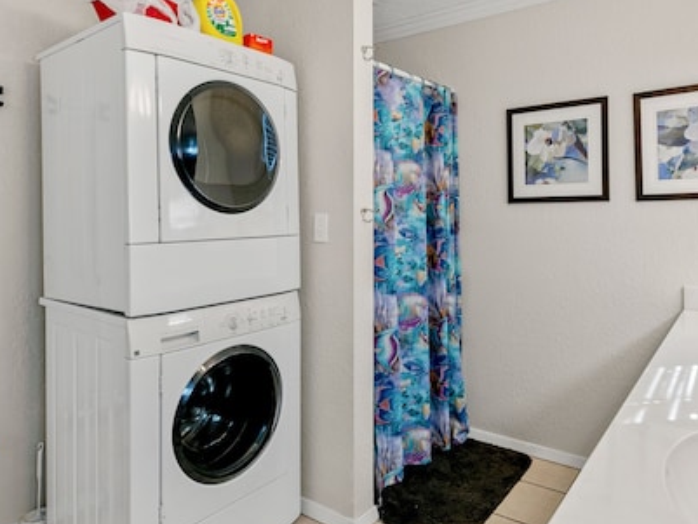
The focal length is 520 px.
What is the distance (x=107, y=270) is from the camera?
68.5 inches

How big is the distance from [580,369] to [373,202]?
4.40 feet

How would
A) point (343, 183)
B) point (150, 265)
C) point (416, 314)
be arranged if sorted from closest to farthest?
point (150, 265), point (343, 183), point (416, 314)

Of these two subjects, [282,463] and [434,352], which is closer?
[282,463]

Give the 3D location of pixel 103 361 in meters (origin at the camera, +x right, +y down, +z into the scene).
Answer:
(-0.80, 0.32, 1.76)

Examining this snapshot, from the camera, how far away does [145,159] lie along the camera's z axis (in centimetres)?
165

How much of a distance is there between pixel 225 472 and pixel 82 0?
6.60ft

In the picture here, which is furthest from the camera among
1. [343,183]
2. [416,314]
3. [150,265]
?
[416,314]

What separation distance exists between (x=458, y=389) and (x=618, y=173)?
1.37m

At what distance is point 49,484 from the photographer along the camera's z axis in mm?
2077

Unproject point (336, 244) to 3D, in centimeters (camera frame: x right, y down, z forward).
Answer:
(-5, -7, 214)

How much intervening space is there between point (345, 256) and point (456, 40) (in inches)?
60.4

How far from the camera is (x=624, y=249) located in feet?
7.85

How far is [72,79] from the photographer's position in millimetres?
1847

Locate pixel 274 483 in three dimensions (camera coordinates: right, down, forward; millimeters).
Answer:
(-286, 855, 2076)

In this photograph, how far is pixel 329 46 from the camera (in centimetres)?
211

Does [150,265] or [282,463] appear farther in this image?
[282,463]

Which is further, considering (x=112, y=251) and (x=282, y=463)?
(x=282, y=463)

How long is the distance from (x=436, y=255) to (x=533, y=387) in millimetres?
853

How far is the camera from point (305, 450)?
7.51ft

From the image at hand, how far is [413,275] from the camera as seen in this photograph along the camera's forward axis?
8.33ft

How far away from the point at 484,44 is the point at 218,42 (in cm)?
156

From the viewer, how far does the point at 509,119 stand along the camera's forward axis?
2.69m
